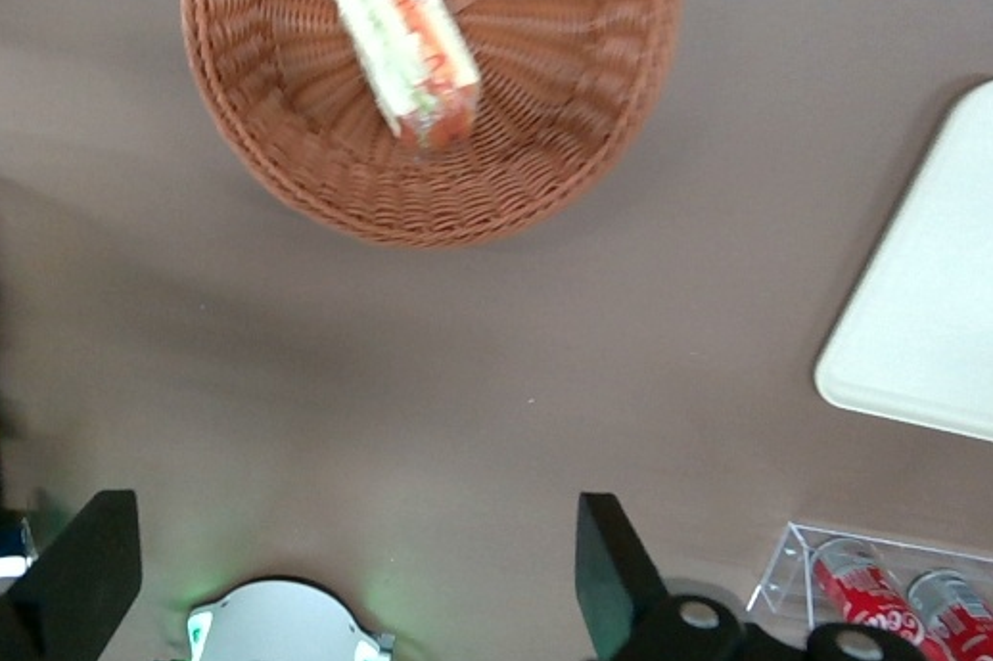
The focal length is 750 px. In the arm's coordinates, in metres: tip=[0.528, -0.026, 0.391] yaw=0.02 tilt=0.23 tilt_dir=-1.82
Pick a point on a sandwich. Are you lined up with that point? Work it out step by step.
Sandwich: at (399, 29)
Going straight down, the gripper lands at: (430, 132)
Error right in the image ≈ -0.011 m
Error up in the image ≈ 0.078 m
Image right, in the arm's axes = (cos(yaw), sin(yaw)) = (cos(0.02), sin(0.02)) = (1.000, 0.020)
Image up, in the arm's axes = (-sin(yaw), cos(yaw)) = (-0.020, 1.000)
Move = error right * image right + error up * image up = -0.011 * (1.000, 0.020) + 0.078 * (-0.020, 1.000) = (-0.013, 0.078) m
Goal = tip + move = (0.528, -0.026) + (-0.013, 0.078) = (0.515, 0.052) m
Distance to move = sqrt((-0.013)^2 + 0.078^2) = 0.079 m
Lined up (within 0.02 m)? 0.079 >= 0.02, so no
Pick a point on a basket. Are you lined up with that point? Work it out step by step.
Basket: at (568, 161)
Going straight down, the gripper lands at: (430, 132)
Error right in the image ≈ 0.092 m
Error up in the image ≈ -0.010 m
Image right, in the arm's axes = (cos(yaw), sin(yaw)) = (cos(0.02), sin(0.02)) = (1.000, 0.020)
Image up, in the arm's axes = (-sin(yaw), cos(yaw)) = (-0.020, 1.000)
Move = error right * image right + error up * image up = 0.092 * (1.000, 0.020) + (-0.010) * (-0.020, 1.000) = (0.092, -0.008) m
Goal = tip + move = (0.528, -0.026) + (0.092, -0.008) = (0.620, -0.034) m
Distance to move = sqrt(0.092^2 + (-0.008)^2) = 0.092 m
Lined up (within 0.02 m)? 0.092 >= 0.02, so no
